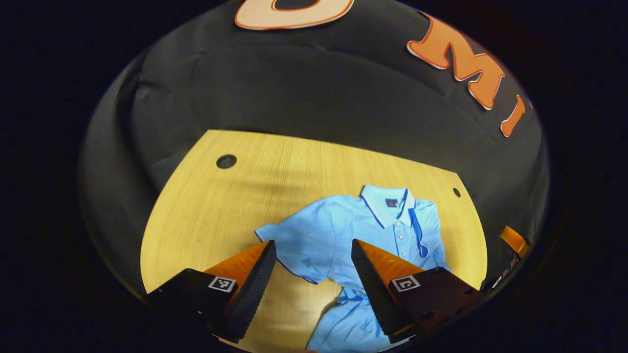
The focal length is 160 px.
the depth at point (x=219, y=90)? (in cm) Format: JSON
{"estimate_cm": 30.4}
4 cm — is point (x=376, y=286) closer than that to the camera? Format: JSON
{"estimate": false}
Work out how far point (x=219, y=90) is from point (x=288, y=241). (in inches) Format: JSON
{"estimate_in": 18.0}
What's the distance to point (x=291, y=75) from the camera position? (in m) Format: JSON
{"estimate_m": 0.281}
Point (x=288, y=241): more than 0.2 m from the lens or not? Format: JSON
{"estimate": true}
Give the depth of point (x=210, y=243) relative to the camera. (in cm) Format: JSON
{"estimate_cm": 21.6}
